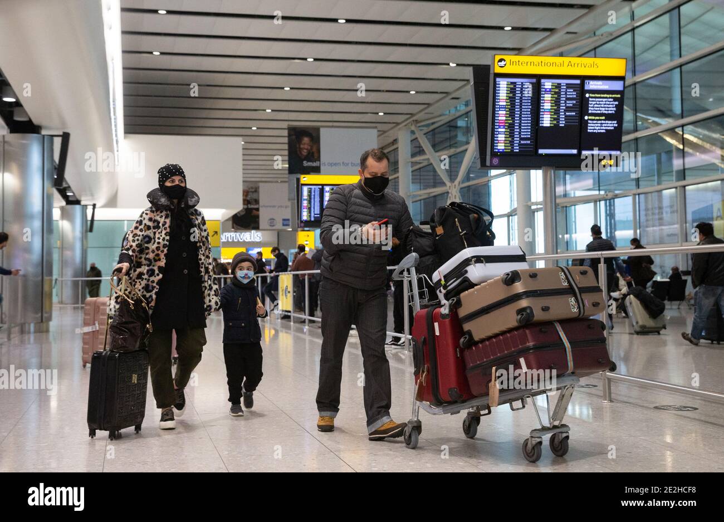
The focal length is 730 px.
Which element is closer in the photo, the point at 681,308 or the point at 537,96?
the point at 537,96

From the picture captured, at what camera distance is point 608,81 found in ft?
21.4

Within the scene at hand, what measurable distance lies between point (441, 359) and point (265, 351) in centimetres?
623

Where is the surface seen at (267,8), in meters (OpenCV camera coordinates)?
(-2.08, -5.55, 15.98)

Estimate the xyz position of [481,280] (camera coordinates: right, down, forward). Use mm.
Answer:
(614, 100, 3746)

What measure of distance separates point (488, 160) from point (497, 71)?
2.53 feet

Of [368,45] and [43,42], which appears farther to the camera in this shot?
[368,45]

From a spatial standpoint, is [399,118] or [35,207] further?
[399,118]

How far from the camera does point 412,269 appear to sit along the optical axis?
4148mm

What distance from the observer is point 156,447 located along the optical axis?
418cm

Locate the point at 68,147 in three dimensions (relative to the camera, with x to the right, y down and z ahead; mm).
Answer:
(-5798, -2231, 14383)

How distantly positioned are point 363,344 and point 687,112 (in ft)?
49.7

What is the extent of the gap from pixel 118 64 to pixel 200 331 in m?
10.2

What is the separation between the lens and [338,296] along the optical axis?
437 centimetres

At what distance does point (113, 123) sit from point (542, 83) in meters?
12.1

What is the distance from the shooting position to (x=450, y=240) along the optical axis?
4.15m

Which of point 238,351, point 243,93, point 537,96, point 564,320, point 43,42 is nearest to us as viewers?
point 564,320

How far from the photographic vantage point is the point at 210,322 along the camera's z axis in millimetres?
16656

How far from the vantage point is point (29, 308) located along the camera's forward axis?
13.6 meters

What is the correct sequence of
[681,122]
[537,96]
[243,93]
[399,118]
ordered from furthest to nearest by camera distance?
[399,118] > [243,93] > [681,122] > [537,96]

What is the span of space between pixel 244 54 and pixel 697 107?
11.3m

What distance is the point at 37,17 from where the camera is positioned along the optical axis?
8031 millimetres

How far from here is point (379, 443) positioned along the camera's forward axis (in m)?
4.16
